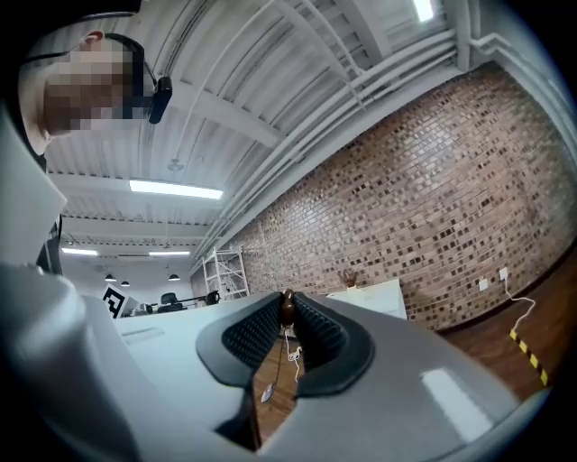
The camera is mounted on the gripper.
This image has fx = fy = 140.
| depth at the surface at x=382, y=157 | 1.2 m |
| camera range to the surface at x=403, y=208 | 1.1 m |
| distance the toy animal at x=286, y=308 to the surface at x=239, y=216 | 3.3 m |
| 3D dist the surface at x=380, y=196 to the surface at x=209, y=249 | 5.1 m |
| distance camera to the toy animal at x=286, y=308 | 0.1 m |
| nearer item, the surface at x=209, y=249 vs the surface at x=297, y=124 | The surface at x=297, y=124 |
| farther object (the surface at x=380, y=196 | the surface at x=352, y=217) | The surface at x=352, y=217 |
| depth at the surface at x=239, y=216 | 3.1 m |
